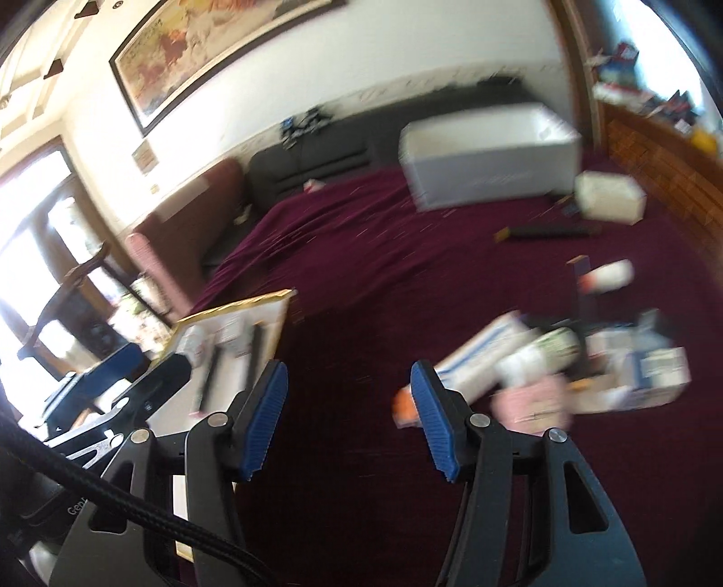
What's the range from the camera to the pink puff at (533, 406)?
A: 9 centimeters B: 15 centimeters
B: 15 centimeters
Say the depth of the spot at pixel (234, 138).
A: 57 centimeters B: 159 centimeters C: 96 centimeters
B: 159 centimeters
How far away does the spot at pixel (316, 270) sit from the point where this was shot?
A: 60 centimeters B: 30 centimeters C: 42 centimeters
C: 42 centimeters
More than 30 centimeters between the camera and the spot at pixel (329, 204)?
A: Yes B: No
A: Yes
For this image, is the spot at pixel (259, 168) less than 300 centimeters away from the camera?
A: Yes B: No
A: Yes
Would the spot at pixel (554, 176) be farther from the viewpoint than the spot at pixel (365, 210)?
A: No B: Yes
A: No
